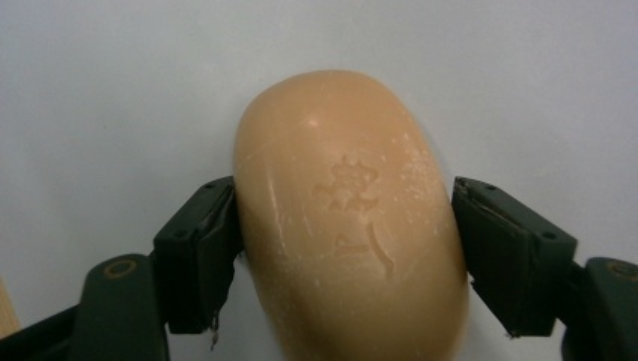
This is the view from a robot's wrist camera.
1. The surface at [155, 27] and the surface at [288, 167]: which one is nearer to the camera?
The surface at [288, 167]
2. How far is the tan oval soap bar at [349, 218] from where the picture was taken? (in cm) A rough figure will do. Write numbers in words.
Seven centimetres
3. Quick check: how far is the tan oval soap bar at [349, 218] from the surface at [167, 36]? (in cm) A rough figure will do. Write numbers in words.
Ten centimetres
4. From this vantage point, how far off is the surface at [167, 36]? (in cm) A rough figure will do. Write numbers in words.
Twelve centimetres
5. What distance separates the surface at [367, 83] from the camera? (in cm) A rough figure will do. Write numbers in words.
Nine centimetres
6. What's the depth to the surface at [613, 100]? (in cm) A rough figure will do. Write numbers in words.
Twelve centimetres
